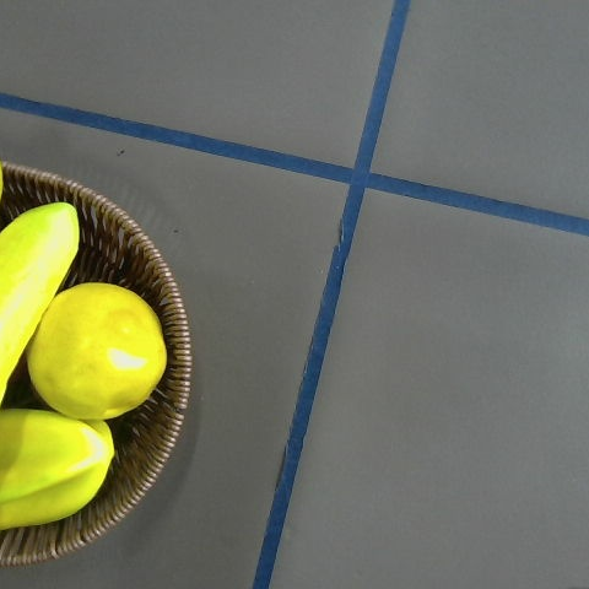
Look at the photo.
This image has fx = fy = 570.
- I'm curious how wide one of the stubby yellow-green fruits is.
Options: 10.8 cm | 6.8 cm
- 6.8 cm
